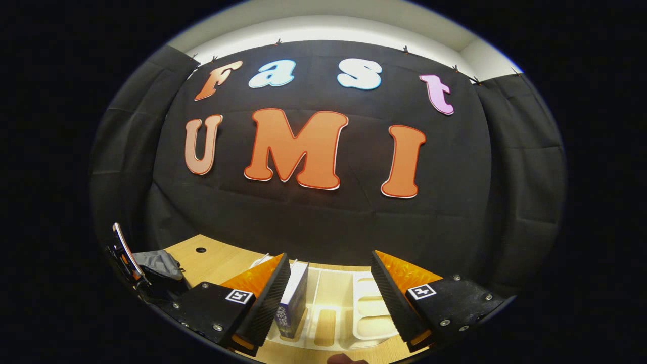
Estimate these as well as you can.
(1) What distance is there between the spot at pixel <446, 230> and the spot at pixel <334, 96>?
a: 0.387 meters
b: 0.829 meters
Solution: b
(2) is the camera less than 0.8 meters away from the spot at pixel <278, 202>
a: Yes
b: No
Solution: a
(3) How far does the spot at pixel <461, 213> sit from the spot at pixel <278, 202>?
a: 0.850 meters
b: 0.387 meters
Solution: a
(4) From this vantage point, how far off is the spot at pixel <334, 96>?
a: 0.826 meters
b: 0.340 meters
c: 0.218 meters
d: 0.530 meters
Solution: d
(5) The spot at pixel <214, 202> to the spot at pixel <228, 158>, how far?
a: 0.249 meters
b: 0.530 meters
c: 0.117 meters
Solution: a
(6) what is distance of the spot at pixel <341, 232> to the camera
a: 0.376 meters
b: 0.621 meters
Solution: b
